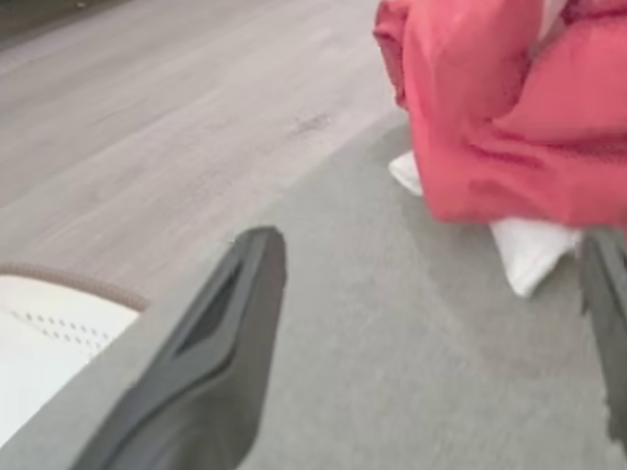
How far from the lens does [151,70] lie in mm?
1518

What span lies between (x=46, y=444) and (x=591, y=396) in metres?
0.175

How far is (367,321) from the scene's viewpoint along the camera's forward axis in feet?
0.857

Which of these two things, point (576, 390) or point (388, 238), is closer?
point (576, 390)

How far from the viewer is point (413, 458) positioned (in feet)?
0.696

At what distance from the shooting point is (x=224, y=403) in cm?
8.3

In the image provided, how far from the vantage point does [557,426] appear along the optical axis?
0.207m

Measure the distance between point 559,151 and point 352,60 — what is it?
1237 millimetres

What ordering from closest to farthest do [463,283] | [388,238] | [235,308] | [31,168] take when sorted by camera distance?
[235,308] → [463,283] → [388,238] → [31,168]

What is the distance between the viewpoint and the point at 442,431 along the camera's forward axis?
0.217 metres

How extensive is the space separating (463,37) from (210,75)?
4.110 ft

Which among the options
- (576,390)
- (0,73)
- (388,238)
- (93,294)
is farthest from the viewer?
(0,73)

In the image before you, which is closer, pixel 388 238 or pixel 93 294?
pixel 388 238

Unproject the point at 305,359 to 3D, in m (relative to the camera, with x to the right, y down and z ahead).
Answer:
(-0.002, 0.041, 0.254)

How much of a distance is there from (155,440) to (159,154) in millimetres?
1168

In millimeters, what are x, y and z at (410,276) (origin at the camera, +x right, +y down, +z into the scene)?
(36, 15, 276)

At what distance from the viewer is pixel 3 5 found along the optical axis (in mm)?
2016

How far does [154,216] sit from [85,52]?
737 mm

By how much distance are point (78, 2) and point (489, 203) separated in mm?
1930

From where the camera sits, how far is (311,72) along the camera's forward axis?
140.6 cm

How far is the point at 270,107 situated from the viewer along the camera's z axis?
1302 millimetres

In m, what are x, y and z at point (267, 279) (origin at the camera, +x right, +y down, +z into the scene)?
(-0.006, 0.006, 0.100)
